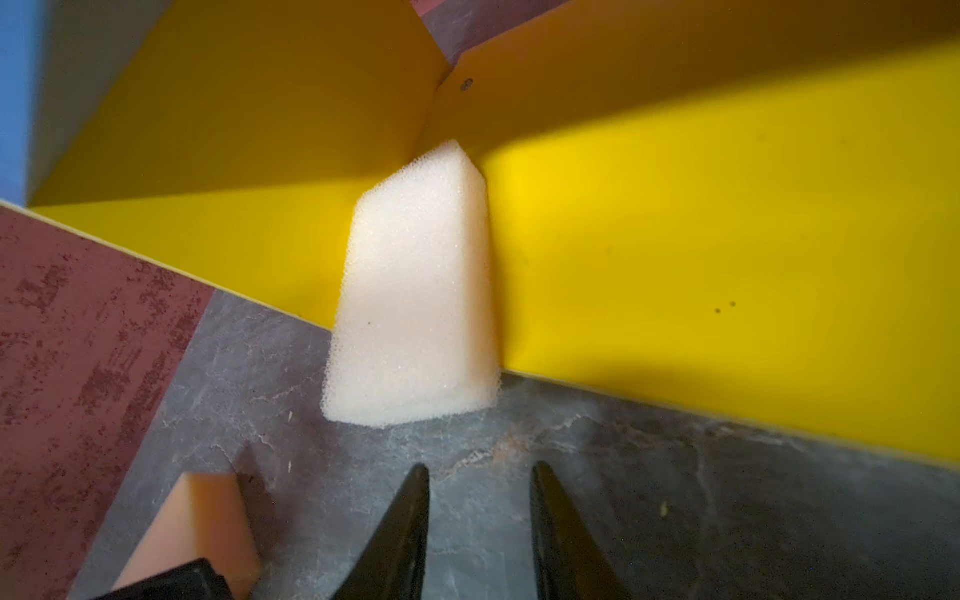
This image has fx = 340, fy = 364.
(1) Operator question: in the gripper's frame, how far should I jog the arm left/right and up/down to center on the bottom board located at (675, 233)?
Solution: Right by 2.8 inches; up by 2.1 inches
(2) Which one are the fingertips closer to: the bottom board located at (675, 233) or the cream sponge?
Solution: The cream sponge
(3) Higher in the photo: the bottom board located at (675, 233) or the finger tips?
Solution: The bottom board located at (675, 233)
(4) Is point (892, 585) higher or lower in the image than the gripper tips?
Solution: Lower
